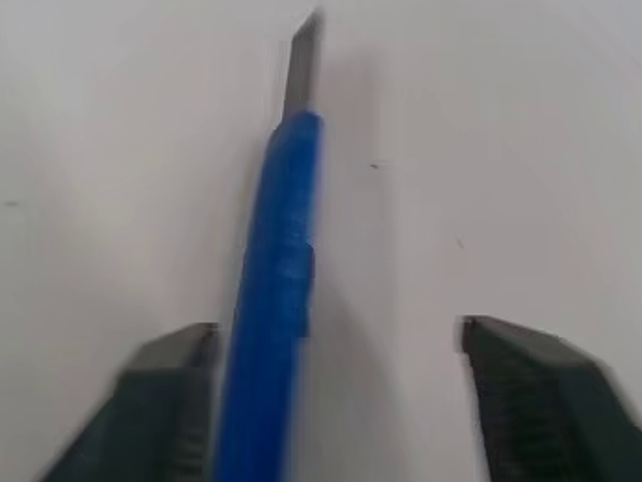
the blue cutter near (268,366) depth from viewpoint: 10.0 centimetres.
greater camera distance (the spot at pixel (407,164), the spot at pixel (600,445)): The spot at pixel (407,164).
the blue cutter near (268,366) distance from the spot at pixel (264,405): 0.6 centimetres.
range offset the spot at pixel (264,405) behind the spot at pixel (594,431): 2.9 centimetres.
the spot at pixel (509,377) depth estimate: 8.5 centimetres.
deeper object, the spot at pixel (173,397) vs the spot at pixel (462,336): The spot at pixel (462,336).
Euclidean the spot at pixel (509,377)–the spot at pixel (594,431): 1.7 centimetres.
